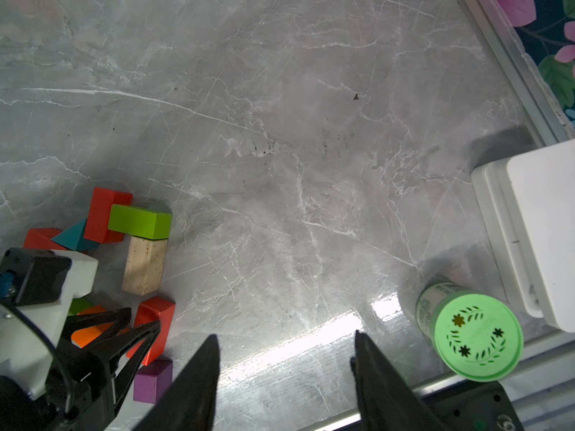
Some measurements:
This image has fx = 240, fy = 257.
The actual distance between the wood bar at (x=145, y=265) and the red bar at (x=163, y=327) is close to 2.9 in.
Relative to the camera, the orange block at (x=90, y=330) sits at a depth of 9.8 in.
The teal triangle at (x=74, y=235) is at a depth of 11.1 in.
